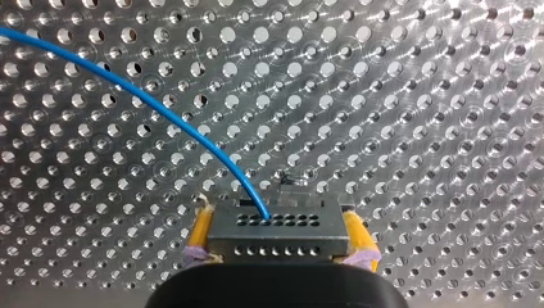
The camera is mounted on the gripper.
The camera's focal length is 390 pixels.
the spot at (173, 35) camera range	237 millimetres
more remote of the spot at (497, 262) and the spot at (475, 126)	The spot at (497, 262)
distance between the spot at (173, 35) and the spot at (68, 212)	158 millimetres
the spot at (68, 212) camera depth	293 millimetres
the spot at (126, 235) distance from lens	299 millimetres
the spot at (475, 126) / the spot at (47, 123) distance	284 millimetres
distance between the spot at (455, 145) and the spot at (126, 235)	247 millimetres
